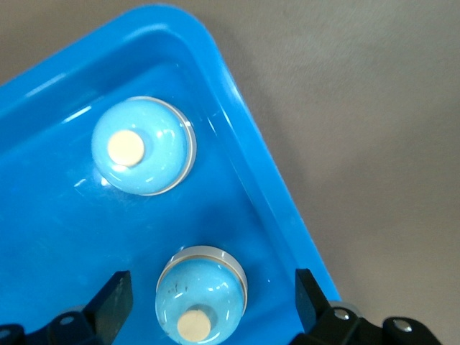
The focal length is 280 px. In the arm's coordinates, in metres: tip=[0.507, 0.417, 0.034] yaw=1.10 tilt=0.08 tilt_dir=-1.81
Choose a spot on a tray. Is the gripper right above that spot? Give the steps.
Tray: pixel (72, 230)
Spot straight below the gripper: (216, 263)
Offset right in the image: about -0.109 m
Offset up in the image: about 0.014 m
Image right, in the arm's axes = (cos(yaw), sin(yaw)) = (cos(1.10), sin(1.10)) = (0.454, 0.891)
Image up, in the arm's axes = (-sin(yaw), cos(yaw)) = (-0.891, 0.454)
Move = offset right * image right + offset up * image up = -0.109 * (0.454, 0.891) + 0.014 * (-0.891, 0.454) = (-0.062, -0.091) m
Target = tip + move = (0.507, 0.417) + (-0.062, -0.091) = (0.445, 0.326) m
Distance to move = sqrt((-0.062)^2 + (-0.091)^2) = 0.110 m
Lined up (within 0.02 m)? 0.110 >= 0.02, so no
